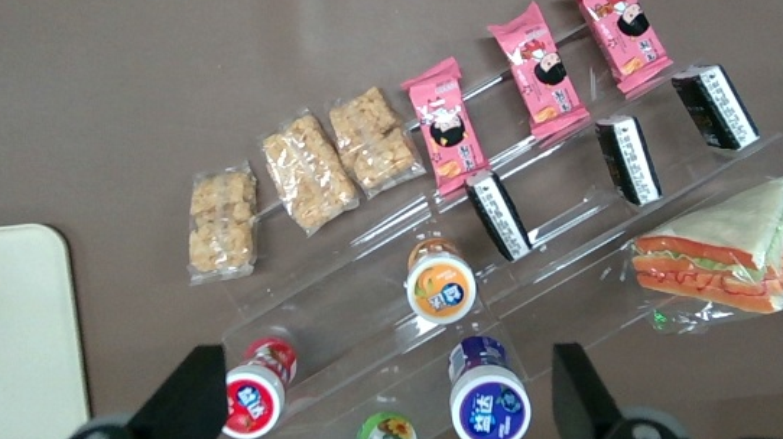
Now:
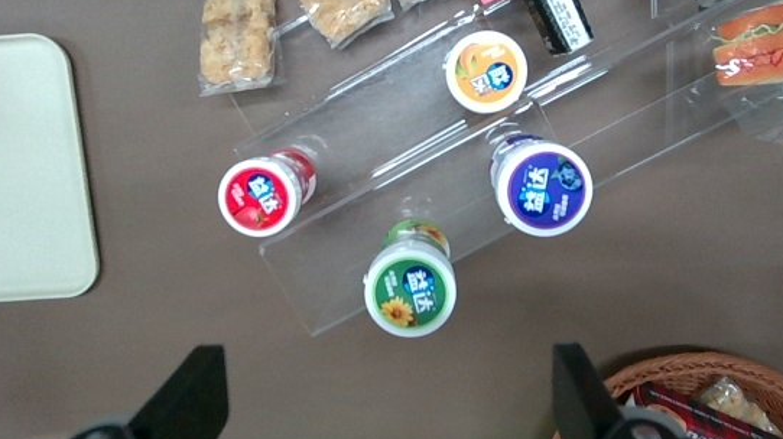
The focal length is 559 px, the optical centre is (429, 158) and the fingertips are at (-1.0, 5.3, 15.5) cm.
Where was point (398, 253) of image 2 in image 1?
out of view
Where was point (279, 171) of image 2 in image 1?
[264, 380]
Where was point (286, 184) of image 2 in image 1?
[271, 391]
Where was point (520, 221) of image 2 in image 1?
out of view
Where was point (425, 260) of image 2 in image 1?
out of view
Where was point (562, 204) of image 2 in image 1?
[506, 424]
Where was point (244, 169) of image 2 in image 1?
[234, 381]
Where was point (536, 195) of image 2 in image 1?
[484, 418]
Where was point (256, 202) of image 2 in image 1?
[244, 410]
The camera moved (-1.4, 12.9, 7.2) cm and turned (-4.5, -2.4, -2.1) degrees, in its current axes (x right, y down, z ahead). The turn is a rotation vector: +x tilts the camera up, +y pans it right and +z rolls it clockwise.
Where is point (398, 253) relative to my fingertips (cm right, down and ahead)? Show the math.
Match in image 1: out of view, so can't triangulate
Estimated depth: about 32.8 cm
Right of the camera = (x - centre x) * depth / focal length = (398 - 429) * 32.8 / 559 = -1.8 cm
Down from the camera = (y - centre y) * depth / focal length = (253 - 158) * 32.8 / 559 = 5.6 cm
Offset = (right, down, depth) - fingertips = (-1.8, 5.6, 32.8) - (-1.0, 5.3, 15.5) = (-0.8, 0.3, 17.3) cm
Between the fingers? no
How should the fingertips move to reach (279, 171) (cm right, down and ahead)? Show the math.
Match in image 1: (264, 380)
Lens distortion: small
With the camera's turn undone = (264, 380) rotated by (4.5, 2.4, 2.1) degrees = (286, 323)
Shift in y = 323 - 171 = 152 px
Pixels from centre = 323 - 158 = 165 px
Depth = (focal length * move down - pixels from centre * move ahead) / shift = (559 * 12.9 - 165 * 7.2) / 152 = (7211.1 - 1188) / 152 = 6023.1 / 152 = 39.6 cm
Right of the camera = (x - centre x) * depth / focal length = (279 - 429) * 39.6 / 559 = -10.6 cm
Down from the camera = (y - centre y) * depth / focal length = (171 - 158) * 39.6 / 559 = 0.9 cm
Offset = (right, down, depth) - fingertips = (-10.6, 0.9, 39.6) - (-1.0, 5.3, 15.5) = (-9.6, -4.4, 24.1) cm
Between the fingers? no
